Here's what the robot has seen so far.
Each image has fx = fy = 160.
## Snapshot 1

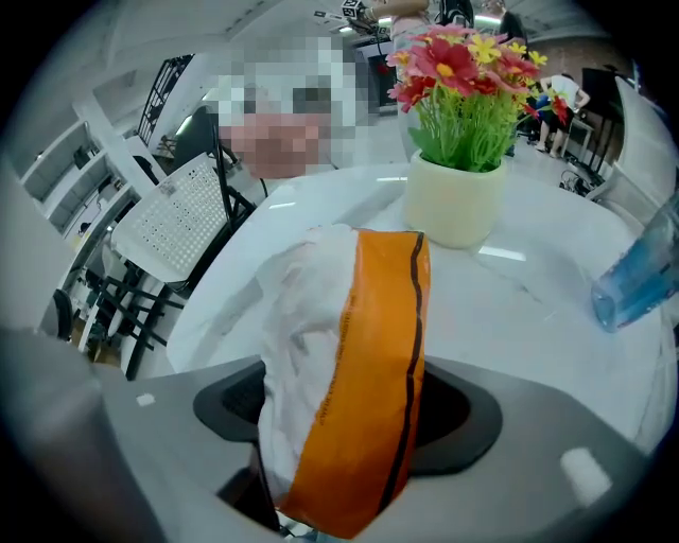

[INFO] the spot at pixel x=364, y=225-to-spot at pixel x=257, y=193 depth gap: 162 cm
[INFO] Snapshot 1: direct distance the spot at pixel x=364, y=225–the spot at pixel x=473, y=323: 16 cm
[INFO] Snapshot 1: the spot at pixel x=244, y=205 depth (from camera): 44 cm
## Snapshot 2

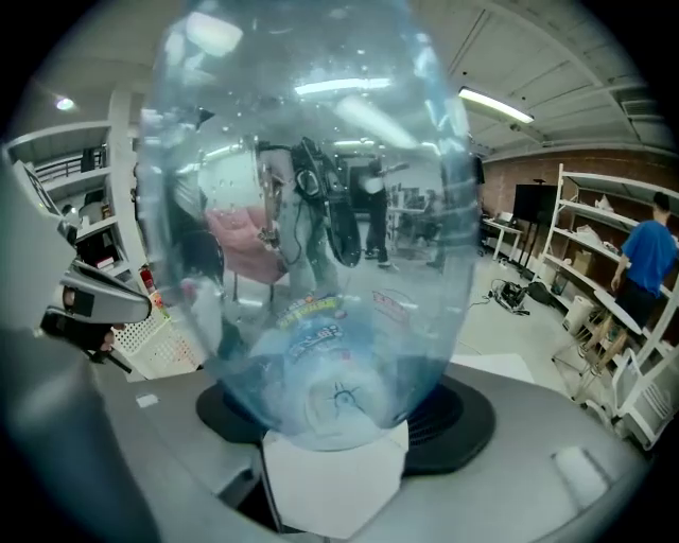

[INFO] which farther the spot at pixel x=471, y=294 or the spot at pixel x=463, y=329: The spot at pixel x=471, y=294
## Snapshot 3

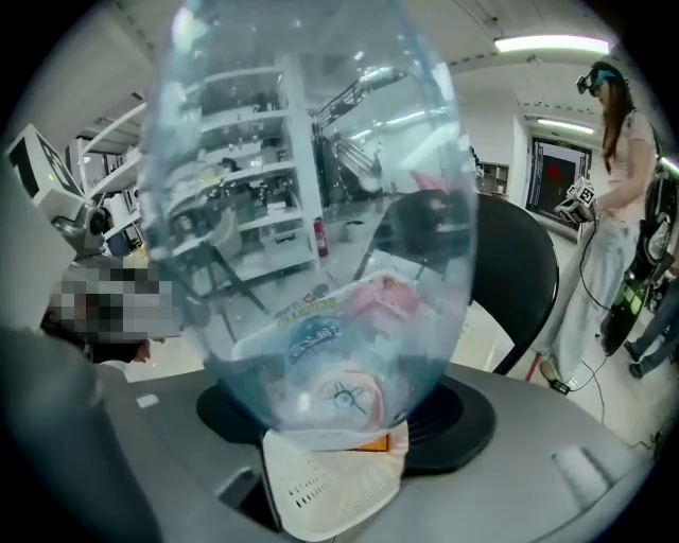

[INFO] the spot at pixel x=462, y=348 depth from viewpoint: 23 cm
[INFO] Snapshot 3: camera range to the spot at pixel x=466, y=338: 22 cm
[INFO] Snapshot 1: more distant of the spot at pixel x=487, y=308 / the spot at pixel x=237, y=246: The spot at pixel x=237, y=246
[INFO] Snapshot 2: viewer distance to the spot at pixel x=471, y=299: 144 cm
